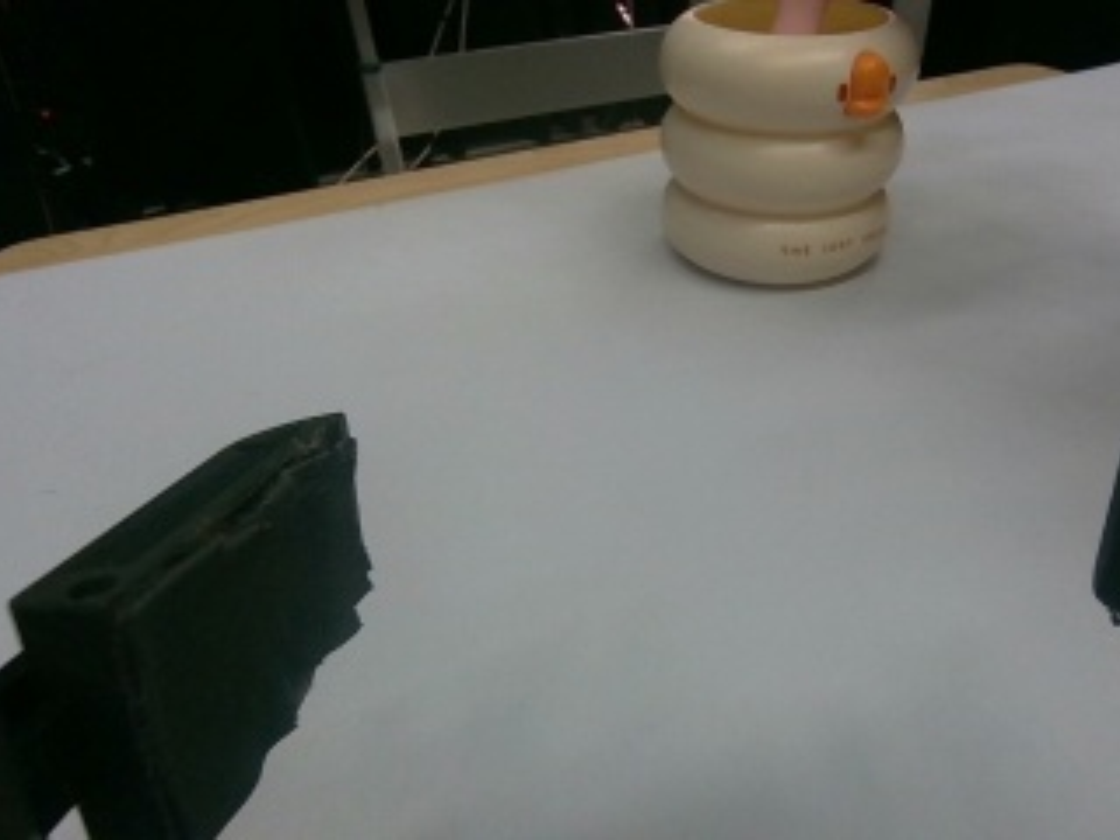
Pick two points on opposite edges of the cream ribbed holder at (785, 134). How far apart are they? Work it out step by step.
Physical size ≈ 9.6 cm
Opposite edges: (663, 141), (901, 141)
Size in pixels = 901 - 663 = 238 px
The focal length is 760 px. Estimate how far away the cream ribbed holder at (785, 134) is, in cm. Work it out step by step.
Distance = focal length * physical size / size in pixels = 760 * 9.6 / 238 = 30.7 cm
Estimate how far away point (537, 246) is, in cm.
36.5
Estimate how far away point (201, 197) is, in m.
1.696
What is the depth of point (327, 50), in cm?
152.5
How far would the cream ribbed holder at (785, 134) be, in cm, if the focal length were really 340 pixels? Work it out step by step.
Distance = focal length * physical size / size in pixels = 340 * 9.6 / 238 = 13.7 cm
